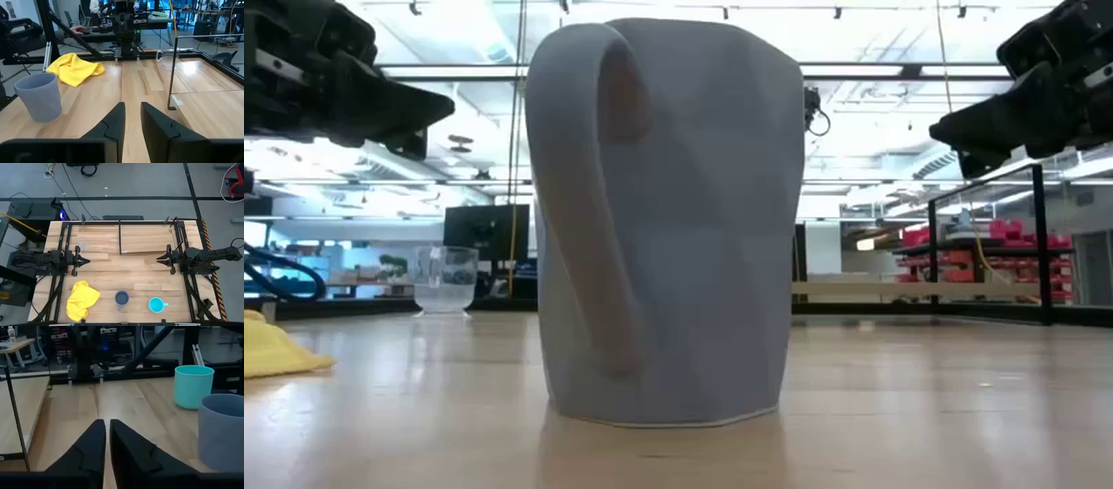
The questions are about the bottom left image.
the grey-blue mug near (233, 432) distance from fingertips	26.6 cm.
